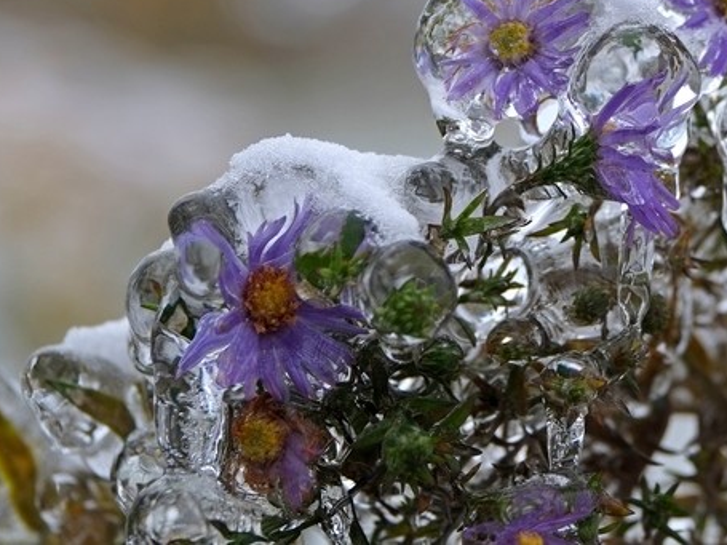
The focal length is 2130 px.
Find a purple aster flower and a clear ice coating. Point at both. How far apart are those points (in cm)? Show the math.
Purple aster flower: pixel (269, 315), depth ≈ 34.8 cm
Clear ice coating: pixel (515, 32), depth ≈ 36.5 cm
Difference in the image plane ≈ 6.1 cm
Depth difference = 36.5 - 34.8 = 1.7 cm
Total distance = √(difference in the image plane² + depth difference²) = √(6.1² + 1.7²) = 6.3 cm
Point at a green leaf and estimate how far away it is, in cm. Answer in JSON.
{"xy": [98, 406], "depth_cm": 40.9}
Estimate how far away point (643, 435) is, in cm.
41.6
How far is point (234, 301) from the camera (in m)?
0.35
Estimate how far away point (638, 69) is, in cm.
35.3
